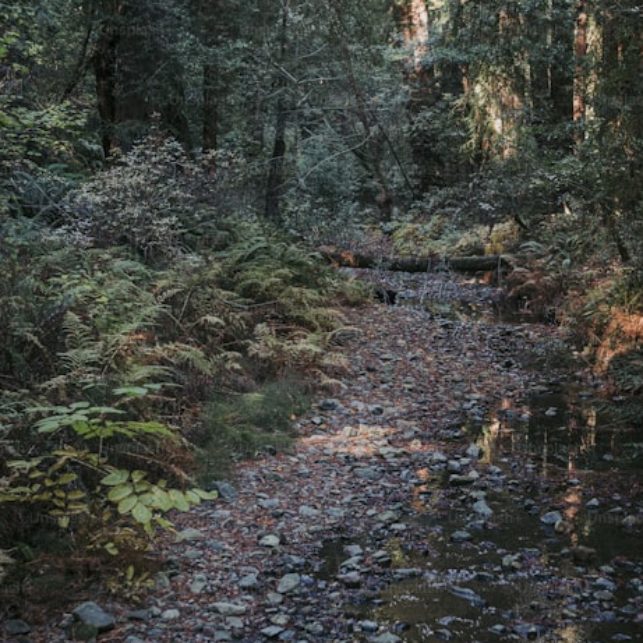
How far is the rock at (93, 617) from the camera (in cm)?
551.2
